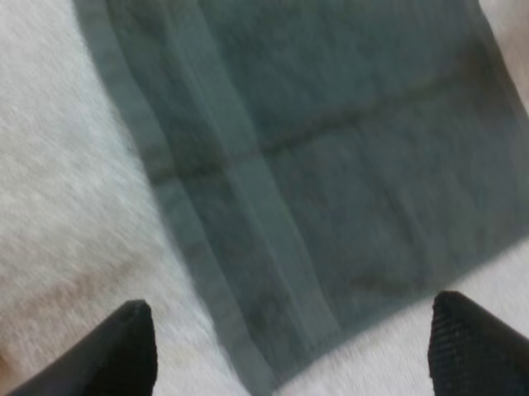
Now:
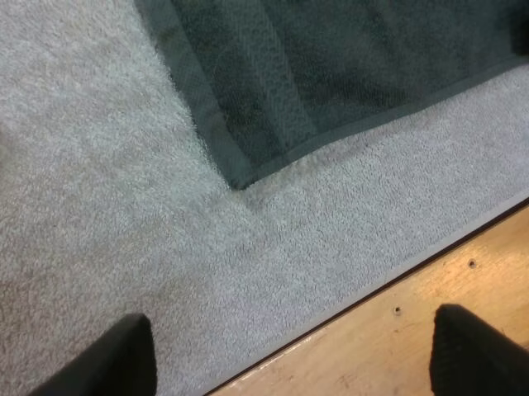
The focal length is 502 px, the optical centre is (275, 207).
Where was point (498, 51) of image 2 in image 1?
[510, 223]
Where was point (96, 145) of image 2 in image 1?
hidden
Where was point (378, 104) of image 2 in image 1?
[398, 291]
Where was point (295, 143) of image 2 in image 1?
[318, 343]
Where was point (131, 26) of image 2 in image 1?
[154, 241]
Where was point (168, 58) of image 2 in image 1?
[190, 270]
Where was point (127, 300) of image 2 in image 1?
out of view
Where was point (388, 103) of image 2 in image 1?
[407, 289]
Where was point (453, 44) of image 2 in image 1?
[467, 221]
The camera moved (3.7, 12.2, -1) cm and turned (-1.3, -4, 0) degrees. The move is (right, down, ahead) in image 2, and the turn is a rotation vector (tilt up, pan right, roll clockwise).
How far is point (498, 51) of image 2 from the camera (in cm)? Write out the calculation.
Same point in image 1: (510, 223)
Lens distortion: small
Corrected for the turn = (510, 223) rotated by (1.3, 4, 0) degrees = (554, 212)
Parallax in y = 212 - 51 = 161 px
Pixels from centre = 212 - 207 = 5 px
Depth = (focal length * move down - pixels from centre * move ahead) / parallax = (502 * 12.2 - 5 * (-1)) / 161 = (6124.4 - (-5)) / 161 = 6129.4 / 161 = 38.1 cm
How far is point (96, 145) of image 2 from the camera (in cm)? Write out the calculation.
Same point in image 1: hidden, so can't triangulate
Depth by eye: about 29.7 cm
